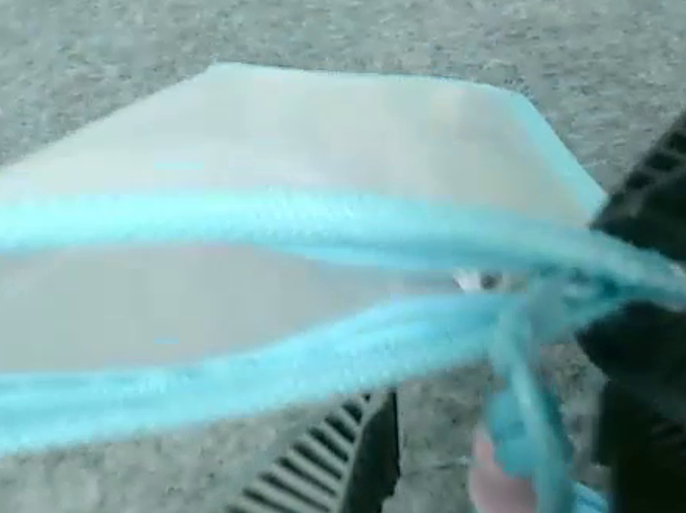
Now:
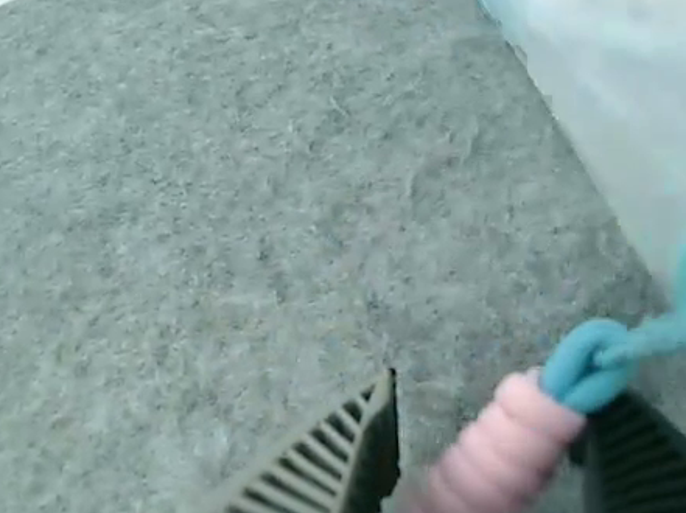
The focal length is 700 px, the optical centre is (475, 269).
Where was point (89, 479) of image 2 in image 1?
out of view
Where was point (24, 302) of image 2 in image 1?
out of view
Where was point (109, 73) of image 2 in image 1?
out of view
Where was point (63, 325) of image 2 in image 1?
out of view
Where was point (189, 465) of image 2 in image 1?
out of view
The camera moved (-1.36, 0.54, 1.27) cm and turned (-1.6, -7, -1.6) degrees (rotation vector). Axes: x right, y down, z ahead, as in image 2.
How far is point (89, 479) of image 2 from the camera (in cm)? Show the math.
Same point in image 1: out of view, so can't triangulate
Depth by eye: about 21.9 cm
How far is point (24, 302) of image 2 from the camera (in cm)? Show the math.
Same point in image 1: out of view, so can't triangulate
Depth by eye: about 25.8 cm
